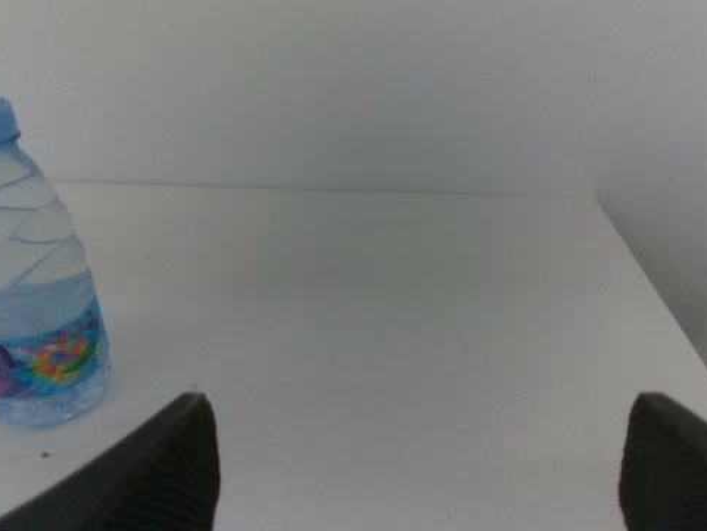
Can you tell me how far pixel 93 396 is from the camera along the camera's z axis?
363mm

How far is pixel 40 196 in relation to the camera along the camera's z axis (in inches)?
12.50

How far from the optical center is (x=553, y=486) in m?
0.322

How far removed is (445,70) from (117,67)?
0.942 feet

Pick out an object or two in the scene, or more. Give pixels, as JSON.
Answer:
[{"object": "water bottle", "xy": [15, 266]}]

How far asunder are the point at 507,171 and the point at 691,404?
1.020ft

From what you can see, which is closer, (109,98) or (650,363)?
(650,363)

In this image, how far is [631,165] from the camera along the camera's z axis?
0.630 meters

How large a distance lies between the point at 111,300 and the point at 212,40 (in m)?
0.247

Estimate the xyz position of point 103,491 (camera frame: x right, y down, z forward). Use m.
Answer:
(-0.031, 0.028, 0.084)

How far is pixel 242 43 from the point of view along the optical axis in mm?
579

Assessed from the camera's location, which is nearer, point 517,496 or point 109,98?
point 517,496

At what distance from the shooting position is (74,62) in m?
0.590

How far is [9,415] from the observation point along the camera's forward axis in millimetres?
347

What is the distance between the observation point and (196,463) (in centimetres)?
10.8

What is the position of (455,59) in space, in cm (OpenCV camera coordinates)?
(9.0, -18.0, 58.3)

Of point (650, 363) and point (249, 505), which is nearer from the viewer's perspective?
point (249, 505)

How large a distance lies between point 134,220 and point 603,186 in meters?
0.437
